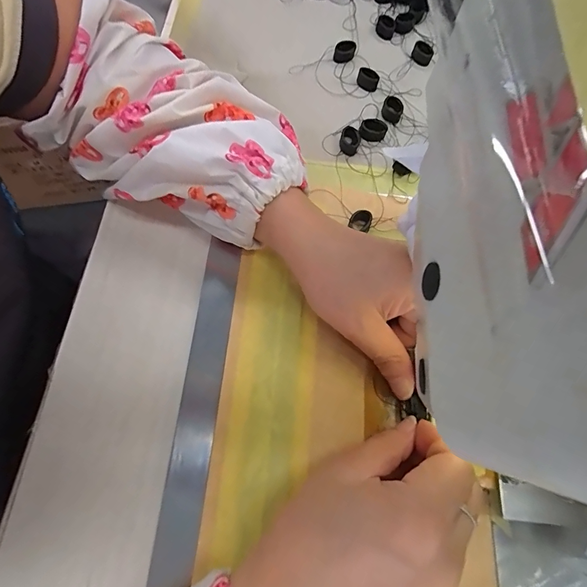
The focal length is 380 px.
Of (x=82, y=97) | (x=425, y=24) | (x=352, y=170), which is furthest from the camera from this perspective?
(x=425, y=24)

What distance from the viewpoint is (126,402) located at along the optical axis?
224mm

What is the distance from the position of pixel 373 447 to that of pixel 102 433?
0.15 meters

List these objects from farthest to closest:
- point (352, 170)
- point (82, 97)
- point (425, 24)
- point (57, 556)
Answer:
point (425, 24)
point (352, 170)
point (82, 97)
point (57, 556)

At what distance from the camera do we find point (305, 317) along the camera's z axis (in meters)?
0.24

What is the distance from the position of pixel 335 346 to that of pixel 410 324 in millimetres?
49

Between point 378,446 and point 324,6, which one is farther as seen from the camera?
point 324,6

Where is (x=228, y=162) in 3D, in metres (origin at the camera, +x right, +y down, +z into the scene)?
(-0.035, -0.070, 0.205)

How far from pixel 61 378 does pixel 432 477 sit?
203 millimetres

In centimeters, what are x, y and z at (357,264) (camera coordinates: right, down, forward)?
(3.4, -1.5, 20.0)

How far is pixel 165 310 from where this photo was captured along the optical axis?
0.24 metres

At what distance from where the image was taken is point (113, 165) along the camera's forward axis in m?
0.24

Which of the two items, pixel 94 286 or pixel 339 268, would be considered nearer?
pixel 339 268

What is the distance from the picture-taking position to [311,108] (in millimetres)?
314

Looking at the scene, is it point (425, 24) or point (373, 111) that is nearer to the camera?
point (373, 111)

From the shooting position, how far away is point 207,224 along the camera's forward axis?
0.24m

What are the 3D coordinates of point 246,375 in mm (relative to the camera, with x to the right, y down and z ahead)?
(-28, 49, 229)

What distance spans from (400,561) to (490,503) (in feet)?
0.32

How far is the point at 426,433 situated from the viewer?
20.1 centimetres

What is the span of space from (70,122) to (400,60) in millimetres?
276

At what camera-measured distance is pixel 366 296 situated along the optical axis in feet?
0.66

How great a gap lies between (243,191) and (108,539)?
0.19 metres

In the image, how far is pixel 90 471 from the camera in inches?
8.12
